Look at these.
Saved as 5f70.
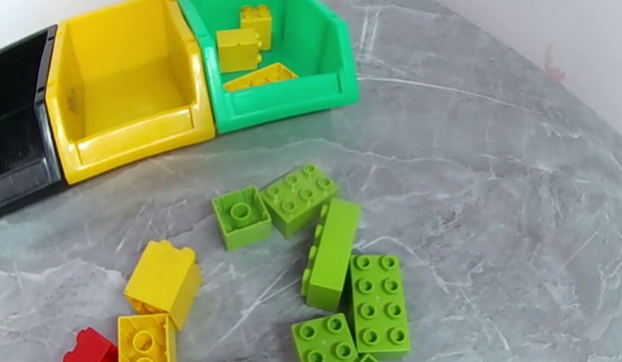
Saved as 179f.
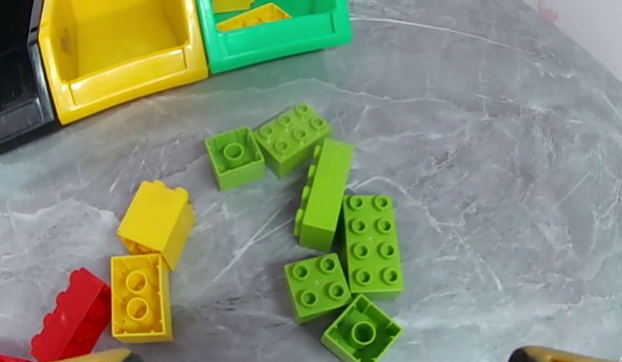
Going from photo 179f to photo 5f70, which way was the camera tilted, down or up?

Up.

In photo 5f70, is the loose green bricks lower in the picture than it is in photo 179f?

Yes.

